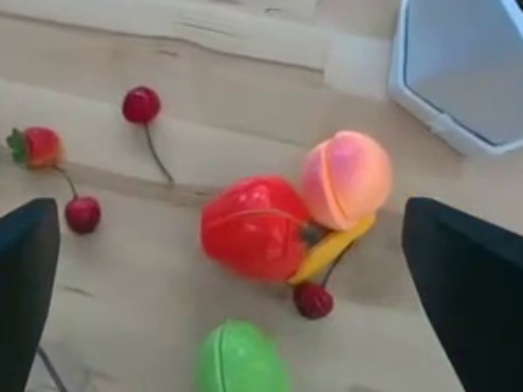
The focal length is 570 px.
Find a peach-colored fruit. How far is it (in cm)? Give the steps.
Position in the image: (345, 179)
Opposite edges: (308, 207), (384, 151)
Apparent size = sqrt((384 - 308)^2 + (207 - 151)^2) = 94 px
Actual size ≈ 5.5 cm
Depth = focal length * actual size / apparent size = 570 * 5.5 / 94 = 33.4 cm
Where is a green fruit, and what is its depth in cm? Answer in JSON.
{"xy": [244, 382], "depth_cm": 28.7}
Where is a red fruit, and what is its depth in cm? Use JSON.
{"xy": [252, 230], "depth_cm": 30.7}
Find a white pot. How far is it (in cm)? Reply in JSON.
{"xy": [476, 42], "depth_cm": 27.3}
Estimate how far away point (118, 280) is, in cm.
34.6
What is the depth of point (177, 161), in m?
0.369
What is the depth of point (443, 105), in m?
0.343
